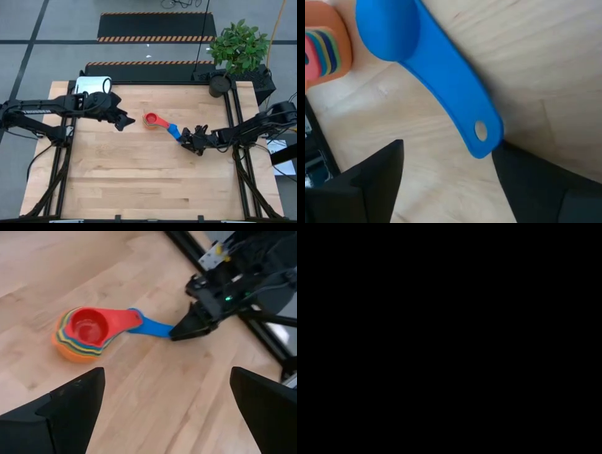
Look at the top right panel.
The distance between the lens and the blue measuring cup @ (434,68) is 10.4 centimetres.
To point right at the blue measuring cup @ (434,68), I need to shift 0.8 centimetres to the left and 4.1 centimetres up.
